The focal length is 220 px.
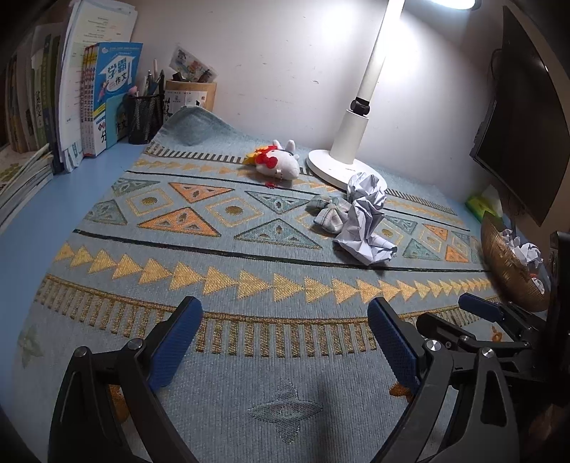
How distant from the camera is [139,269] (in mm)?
149

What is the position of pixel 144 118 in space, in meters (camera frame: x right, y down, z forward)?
(-0.255, -0.222, 0.302)

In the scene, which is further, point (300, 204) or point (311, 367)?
point (300, 204)

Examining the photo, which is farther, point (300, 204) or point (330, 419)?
point (300, 204)

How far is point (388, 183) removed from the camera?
42.2 cm

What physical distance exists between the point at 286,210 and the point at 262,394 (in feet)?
0.641

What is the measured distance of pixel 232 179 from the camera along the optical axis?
28.1cm

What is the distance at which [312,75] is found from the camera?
0.339 meters

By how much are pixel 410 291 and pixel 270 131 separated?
0.381 metres

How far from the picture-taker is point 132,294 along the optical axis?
13.2 centimetres

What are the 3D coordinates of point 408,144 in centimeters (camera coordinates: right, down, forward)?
(30.6, -22.8, 43.6)

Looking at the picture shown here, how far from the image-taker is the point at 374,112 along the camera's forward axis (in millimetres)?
388

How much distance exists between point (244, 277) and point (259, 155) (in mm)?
183

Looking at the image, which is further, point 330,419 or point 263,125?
point 263,125

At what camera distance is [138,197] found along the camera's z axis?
0.693 ft

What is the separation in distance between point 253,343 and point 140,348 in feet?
0.274

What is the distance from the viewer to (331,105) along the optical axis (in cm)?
38.0
